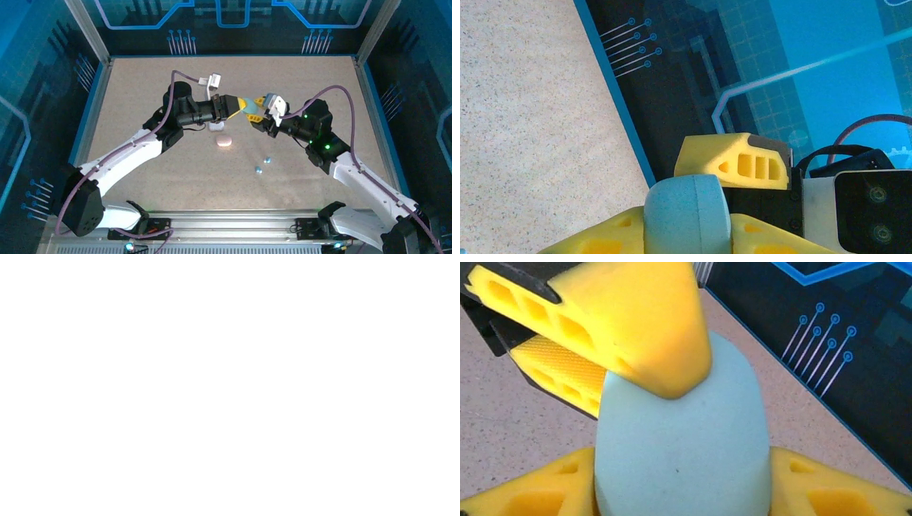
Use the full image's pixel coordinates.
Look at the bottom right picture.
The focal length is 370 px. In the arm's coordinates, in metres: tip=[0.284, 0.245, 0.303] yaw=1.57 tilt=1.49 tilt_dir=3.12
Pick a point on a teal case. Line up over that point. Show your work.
Teal case: at (682, 472)
Spot straight below the gripper: (683, 471)
Offset right in the image ≈ -0.004 m
Offset up in the image ≈ -0.011 m
Image right, in the arm's axes = (cos(yaw), sin(yaw)) = (cos(1.57), sin(1.57)) = (0.001, 1.000)
Image up, in the arm's axes = (-sin(yaw), cos(yaw)) = (-1.000, 0.001)
Move = offset right · image right + offset up · image up = -0.004 · (0.001, 1.000) + (-0.011) · (-1.000, 0.001) = (0.011, -0.004) m
Goal = tip + move = (0.284, 0.245) + (0.011, -0.004) = (0.295, 0.241) m
Length of the move = √(0.011² + (-0.004)²) = 0.012 m
Already lined up (within 0.02 m)? 0.012 < 0.02, so yes
